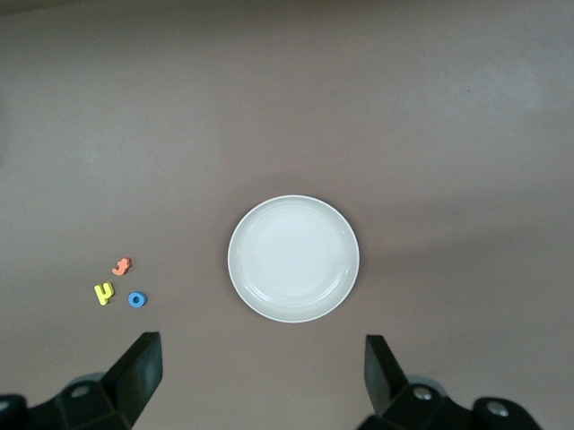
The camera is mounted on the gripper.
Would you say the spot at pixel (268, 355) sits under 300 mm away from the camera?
No.
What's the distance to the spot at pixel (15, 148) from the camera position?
521 mm.
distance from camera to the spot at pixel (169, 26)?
496 mm.
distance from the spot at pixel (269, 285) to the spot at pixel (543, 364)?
474 mm.
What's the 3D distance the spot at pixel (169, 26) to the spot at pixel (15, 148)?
298 mm.
